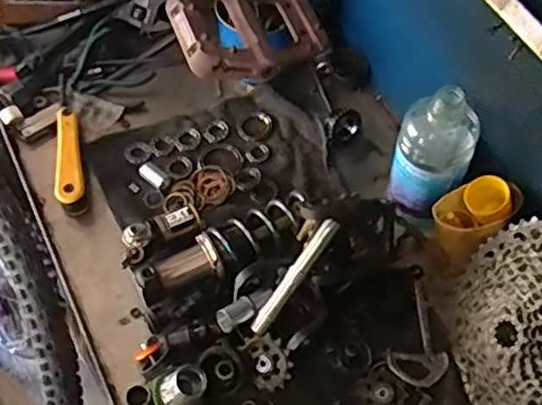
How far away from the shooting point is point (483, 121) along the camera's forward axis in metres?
0.602

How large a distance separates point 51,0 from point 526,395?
697 mm

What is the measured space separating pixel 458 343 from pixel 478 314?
0.133ft

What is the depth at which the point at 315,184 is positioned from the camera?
28.36 inches

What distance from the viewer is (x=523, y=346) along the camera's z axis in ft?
1.654

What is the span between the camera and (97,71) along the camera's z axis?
0.799 metres

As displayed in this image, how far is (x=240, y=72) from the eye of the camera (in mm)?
465

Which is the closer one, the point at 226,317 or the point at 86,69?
the point at 226,317

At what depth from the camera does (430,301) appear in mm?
647

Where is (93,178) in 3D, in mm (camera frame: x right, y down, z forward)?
(-200, -27, 719)

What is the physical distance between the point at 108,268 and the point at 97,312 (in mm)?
48

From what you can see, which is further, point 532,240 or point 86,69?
point 86,69

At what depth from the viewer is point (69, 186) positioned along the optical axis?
687mm

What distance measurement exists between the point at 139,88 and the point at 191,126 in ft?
0.301

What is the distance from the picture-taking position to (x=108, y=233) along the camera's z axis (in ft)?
2.281

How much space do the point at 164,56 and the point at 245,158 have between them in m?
0.198

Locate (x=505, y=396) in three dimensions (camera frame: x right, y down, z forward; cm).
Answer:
(20.2, 16.8, 54.3)

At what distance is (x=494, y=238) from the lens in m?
0.587

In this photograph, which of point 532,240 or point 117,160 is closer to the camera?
point 532,240

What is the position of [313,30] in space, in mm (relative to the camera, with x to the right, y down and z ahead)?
(32, -132, 494)

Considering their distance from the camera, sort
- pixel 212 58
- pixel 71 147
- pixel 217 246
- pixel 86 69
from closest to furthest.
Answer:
pixel 212 58, pixel 217 246, pixel 71 147, pixel 86 69

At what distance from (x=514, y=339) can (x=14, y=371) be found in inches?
46.70

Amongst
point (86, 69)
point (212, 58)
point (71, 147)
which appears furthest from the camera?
point (86, 69)
